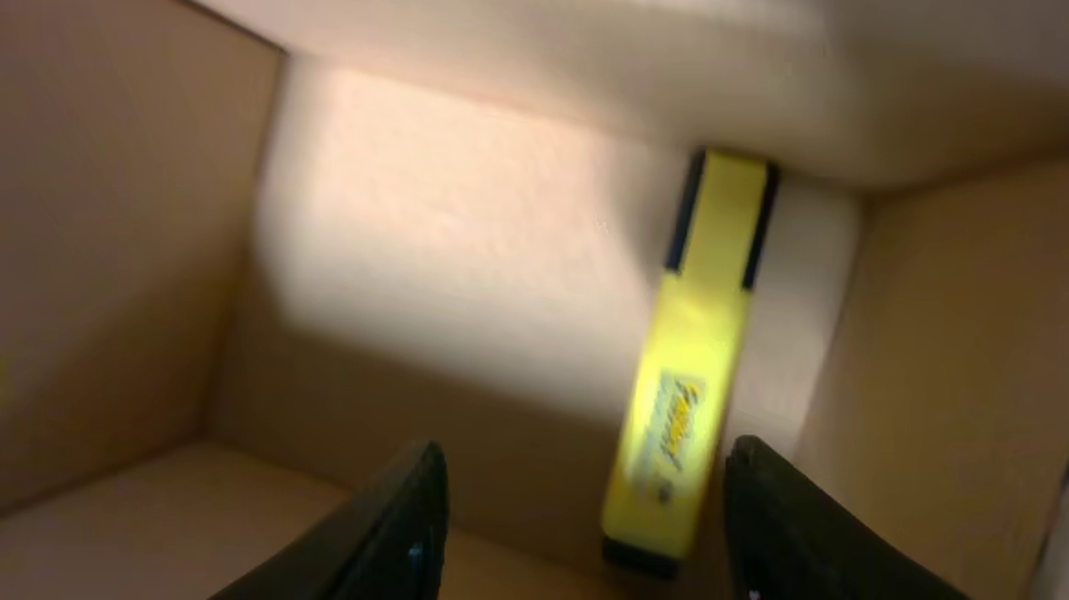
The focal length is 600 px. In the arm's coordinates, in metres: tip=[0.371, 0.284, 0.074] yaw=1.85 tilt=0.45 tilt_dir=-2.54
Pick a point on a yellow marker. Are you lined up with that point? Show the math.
Yellow marker: at (704, 296)
Spot straight below the gripper: (623, 388)
Offset right in the picture ≈ 0.022 m
Offset up in the picture ≈ 0.027 m
Picture right, in the arm's axes = (cos(yaw), sin(yaw)) = (cos(1.85), sin(1.85)) = (-0.276, 0.961)
Picture up, in the arm's axes = (-sin(yaw), cos(yaw)) = (-0.961, -0.276)
Move = offset right * picture right + offset up * picture up = 0.022 * (-0.276, 0.961) + 0.027 * (-0.961, -0.276) = (-0.032, 0.014) m
Target = tip + move = (0.371, 0.284) + (-0.032, 0.014) = (0.339, 0.298) m
Length of the move = sqrt((-0.032)^2 + 0.014^2) = 0.035 m
Lined up (within 0.02 m)? 0.035 >= 0.02, so no
